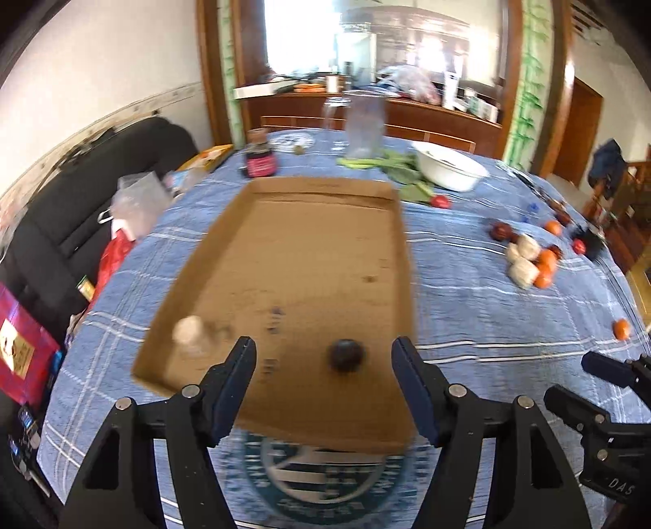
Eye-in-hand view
If I'm looking through this camera, how far away is the shallow cardboard tray @ (309, 228)? 306 millimetres.
Answer this for the image: the spot at (161, 209) closer to the camera than the dark round fruit @ (346, 356)? Write 1 for yes and 0 for no. 0
Depth-wise, the spot at (277, 247) or the pale fruit @ (188, 331): which comes first? The pale fruit @ (188, 331).
What distance separates the spot at (161, 209) from the spot at (392, 191)? 697 millimetres.
How far would I have to move to get from the dark round fruit @ (346, 356) to the pale fruit @ (188, 331) in a straight line? 123 millimetres.
